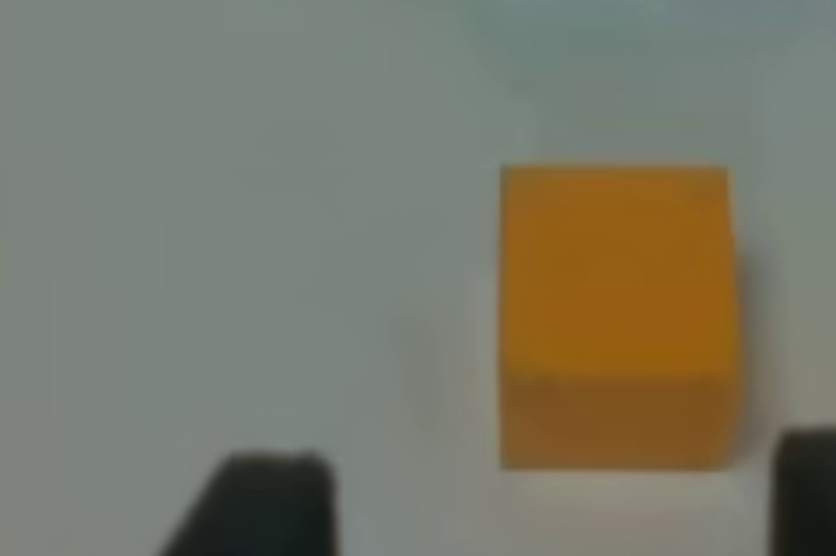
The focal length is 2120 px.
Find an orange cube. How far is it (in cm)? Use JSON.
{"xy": [620, 281], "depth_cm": 35.4}
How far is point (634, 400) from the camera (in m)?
0.35
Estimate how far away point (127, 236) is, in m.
0.40
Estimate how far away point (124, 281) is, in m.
0.40
